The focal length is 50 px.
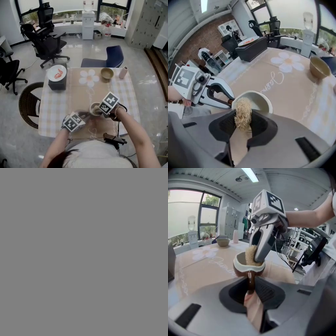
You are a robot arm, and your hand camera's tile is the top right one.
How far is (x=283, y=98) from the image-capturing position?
15.2 centimetres

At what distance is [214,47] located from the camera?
183.8 cm

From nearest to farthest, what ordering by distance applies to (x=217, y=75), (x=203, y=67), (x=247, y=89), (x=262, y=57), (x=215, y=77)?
(x=215, y=77)
(x=247, y=89)
(x=262, y=57)
(x=217, y=75)
(x=203, y=67)

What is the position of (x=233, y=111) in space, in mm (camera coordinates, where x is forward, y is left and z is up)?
(82, 33, -53)

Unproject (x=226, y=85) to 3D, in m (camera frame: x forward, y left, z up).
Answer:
(0.143, 0.081, -0.005)

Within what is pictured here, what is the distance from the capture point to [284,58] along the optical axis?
0.24m

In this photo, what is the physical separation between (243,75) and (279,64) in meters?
0.19

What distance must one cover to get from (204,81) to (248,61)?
289mm

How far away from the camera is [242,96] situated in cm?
12.8

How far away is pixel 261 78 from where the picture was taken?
0.22 meters

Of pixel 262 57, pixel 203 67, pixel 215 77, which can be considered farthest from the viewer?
pixel 203 67

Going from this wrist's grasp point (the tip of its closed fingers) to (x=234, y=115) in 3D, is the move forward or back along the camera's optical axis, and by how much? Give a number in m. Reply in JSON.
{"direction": "back", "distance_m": 0.024}

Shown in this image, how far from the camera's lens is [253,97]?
121mm

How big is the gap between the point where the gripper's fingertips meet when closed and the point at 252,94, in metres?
0.04

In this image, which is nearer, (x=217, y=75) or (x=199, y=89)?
(x=199, y=89)

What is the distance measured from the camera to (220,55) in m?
2.04

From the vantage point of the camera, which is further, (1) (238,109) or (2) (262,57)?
(2) (262,57)

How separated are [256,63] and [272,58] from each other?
4.00 inches

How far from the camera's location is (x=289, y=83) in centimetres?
17.1

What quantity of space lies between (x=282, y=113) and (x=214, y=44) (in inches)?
135.21

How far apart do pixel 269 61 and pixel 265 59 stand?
0.03 m

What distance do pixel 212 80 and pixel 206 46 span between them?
127.87 inches

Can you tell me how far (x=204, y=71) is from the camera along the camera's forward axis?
1862 mm

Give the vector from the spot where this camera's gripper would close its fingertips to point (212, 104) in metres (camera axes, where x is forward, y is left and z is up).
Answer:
(0.002, 0.085, -0.004)

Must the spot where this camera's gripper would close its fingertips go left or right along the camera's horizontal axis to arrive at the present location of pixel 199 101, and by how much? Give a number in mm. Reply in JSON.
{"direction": "left", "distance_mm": 124}

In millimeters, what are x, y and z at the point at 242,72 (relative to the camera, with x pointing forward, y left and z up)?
(283, 52, 69)

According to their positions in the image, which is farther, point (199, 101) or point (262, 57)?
point (262, 57)
